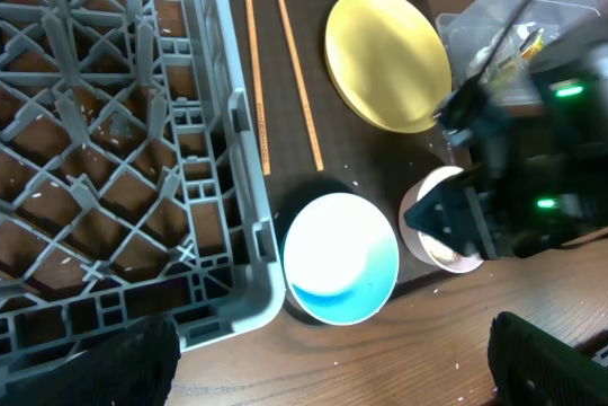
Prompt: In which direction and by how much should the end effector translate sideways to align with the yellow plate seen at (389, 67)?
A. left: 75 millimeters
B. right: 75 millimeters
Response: B.

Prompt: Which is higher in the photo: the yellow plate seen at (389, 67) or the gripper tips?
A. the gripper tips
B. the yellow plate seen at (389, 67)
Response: B.

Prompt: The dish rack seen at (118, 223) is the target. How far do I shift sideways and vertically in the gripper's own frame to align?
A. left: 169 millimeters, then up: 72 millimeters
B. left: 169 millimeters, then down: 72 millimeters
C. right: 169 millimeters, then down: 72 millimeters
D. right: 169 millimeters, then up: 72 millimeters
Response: B.

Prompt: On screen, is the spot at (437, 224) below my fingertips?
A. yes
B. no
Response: B.

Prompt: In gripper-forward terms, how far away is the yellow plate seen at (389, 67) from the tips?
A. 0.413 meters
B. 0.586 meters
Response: A.

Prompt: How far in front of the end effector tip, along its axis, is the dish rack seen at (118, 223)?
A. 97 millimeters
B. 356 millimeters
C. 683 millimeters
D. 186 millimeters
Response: D.

